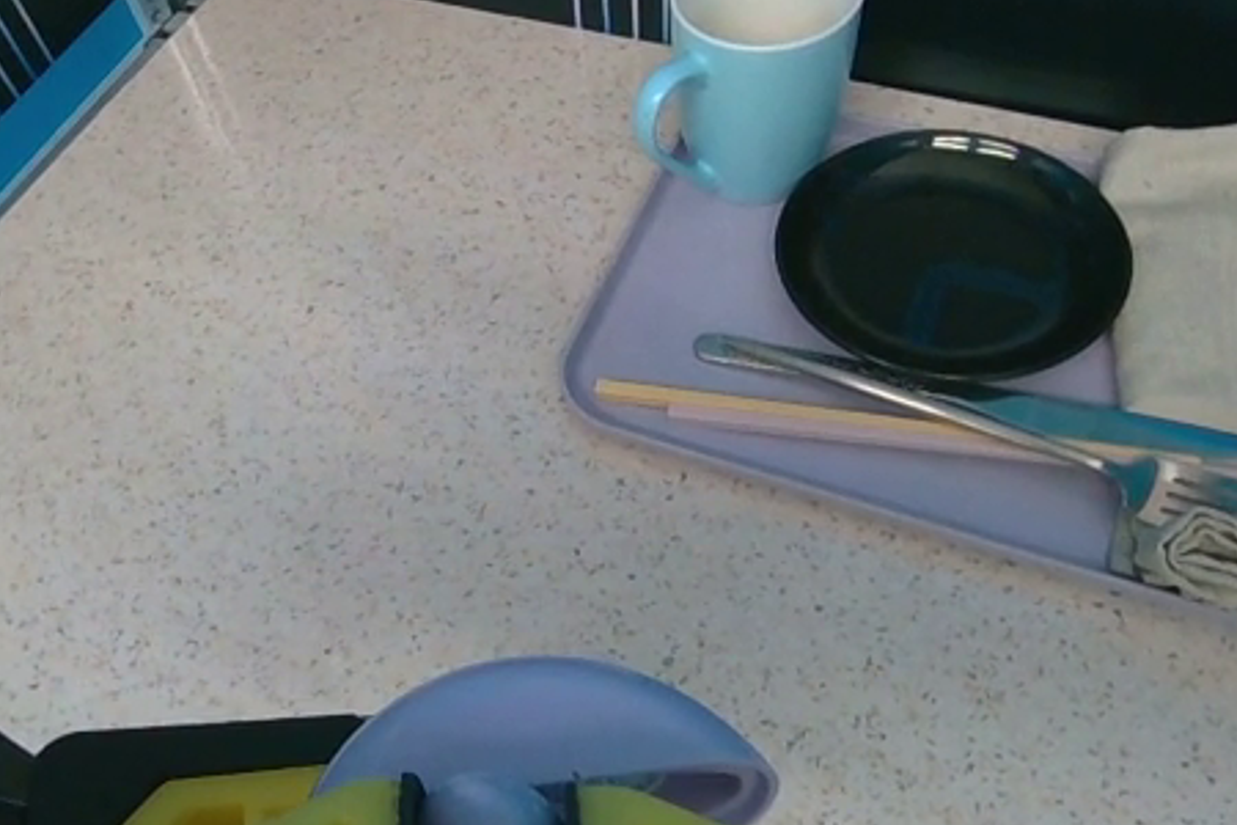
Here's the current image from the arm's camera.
Prompt: To shove the white cloth located at column 1232, row 336 toward the middle of the image, which side of it do you press on, right or left?
Response: right

Prompt: For someone behind the camera facing the same way, is the round black plate located at column 946, row 254 on their left-hand side?
Response: no

